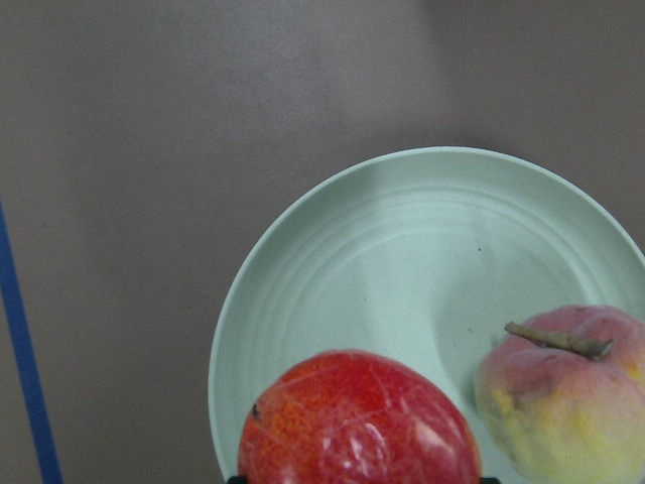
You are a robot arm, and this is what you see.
the depth at the point at (340, 96)? approximately 258 mm
how far between the point at (443, 240) and the point at (369, 82) approximately 97 mm
How far away does the point at (369, 82) sit from the point where this was shot? approximately 259 mm
Looking at this photo, what's the depth of the point at (469, 191)? approximately 245 mm
What is the depth value of the point at (443, 240)? approximately 250 mm
the point at (81, 102) further than 200 mm from cam
Answer yes or no. yes
